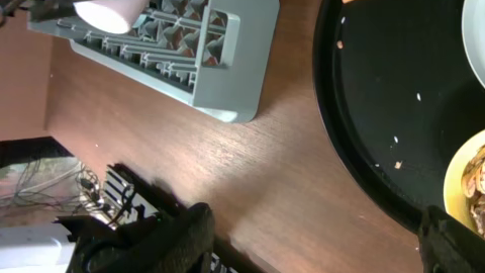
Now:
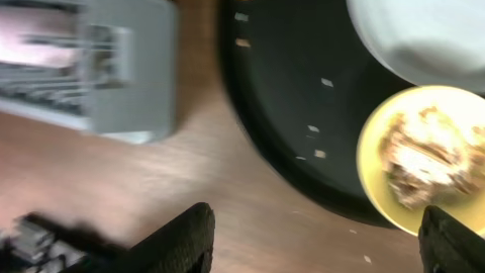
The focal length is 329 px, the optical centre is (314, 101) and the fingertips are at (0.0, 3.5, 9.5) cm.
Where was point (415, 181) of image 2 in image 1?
out of view
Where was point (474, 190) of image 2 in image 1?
out of view
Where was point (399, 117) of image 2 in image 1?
out of view
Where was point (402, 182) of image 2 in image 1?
out of view
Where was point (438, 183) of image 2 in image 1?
out of view
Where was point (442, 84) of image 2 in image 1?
out of view
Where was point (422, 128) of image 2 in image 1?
out of view
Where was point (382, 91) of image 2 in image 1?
[477, 116]
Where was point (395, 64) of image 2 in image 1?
out of view
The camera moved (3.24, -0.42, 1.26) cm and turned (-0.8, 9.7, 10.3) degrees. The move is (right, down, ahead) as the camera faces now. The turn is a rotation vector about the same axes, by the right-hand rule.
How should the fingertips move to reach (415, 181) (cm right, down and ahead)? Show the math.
Match in image 1: out of view, so can't triangulate
Depth by eye ≈ 27.9 cm
Right of the camera = (x - centre x) * depth / focal length = (415 - 314) * 27.9 / 329 = 8.6 cm
Down from the camera = (y - centre y) * depth / focal length = (181 - 101) * 27.9 / 329 = 6.8 cm
From the fingertips = (right, down, depth) - fingertips = (8.6, 6.8, 27.9) - (0.0, 3.5, 9.5) = (8.6, 3.3, 18.4) cm
If I closed now, would that point be between the fingertips? no
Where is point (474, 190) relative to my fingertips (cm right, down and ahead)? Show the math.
Match in image 1: out of view, so can't triangulate
Depth by eye ≈ 27.4 cm
Right of the camera = (x - centre x) * depth / focal length = (474 - 314) * 27.4 / 329 = 13.3 cm
Down from the camera = (y - centre y) * depth / focal length = (190 - 101) * 27.4 / 329 = 7.4 cm
From the fingertips = (right, down, depth) - fingertips = (13.3, 7.4, 27.4) - (0.0, 3.5, 9.5) = (13.3, 3.9, 17.9) cm
If I closed now, would that point be between the fingertips? no
